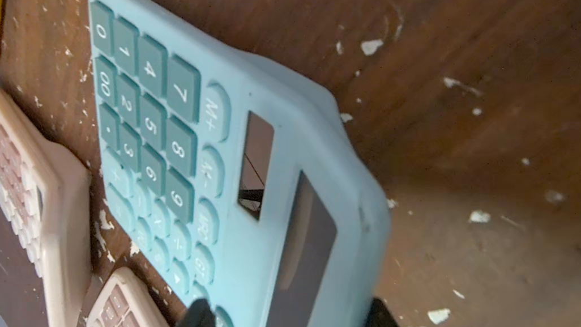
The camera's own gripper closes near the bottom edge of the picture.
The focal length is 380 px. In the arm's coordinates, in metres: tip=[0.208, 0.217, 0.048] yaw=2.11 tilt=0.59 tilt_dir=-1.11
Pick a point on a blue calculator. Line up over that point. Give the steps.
Blue calculator: at (248, 199)
Spot straight below the gripper: (355, 223)
Gap right in the picture: about -0.021 m
Gap up in the picture: about 0.019 m
Picture right, in the arm's axes = (cos(yaw), sin(yaw)) = (cos(2.11), sin(2.11)) = (-0.513, 0.858)
Picture up, in the arm's axes = (-sin(yaw), cos(yaw)) = (-0.858, -0.513)
Move = gap right * picture right + gap up * picture up = -0.021 * (-0.513, 0.858) + 0.019 * (-0.858, -0.513) = (-0.006, -0.028) m
Target = tip + move = (0.208, 0.217) + (-0.006, -0.028) = (0.202, 0.189) m
Distance to move = sqrt((-0.006)^2 + (-0.028)^2) = 0.029 m
Lined up before moving (within 0.02 m)? 0.029 >= 0.02, so no
